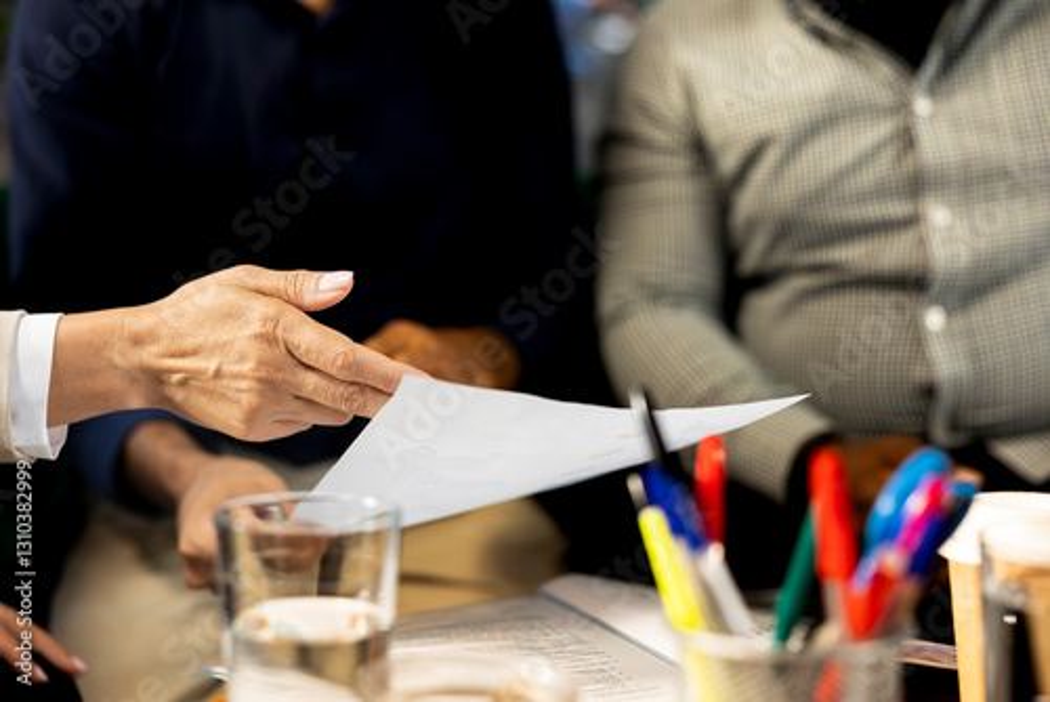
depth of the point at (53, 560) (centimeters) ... 131.5
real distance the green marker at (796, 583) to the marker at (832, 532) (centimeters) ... 3.8
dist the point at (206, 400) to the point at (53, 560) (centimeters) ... 42.0
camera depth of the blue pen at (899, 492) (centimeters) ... 71.5
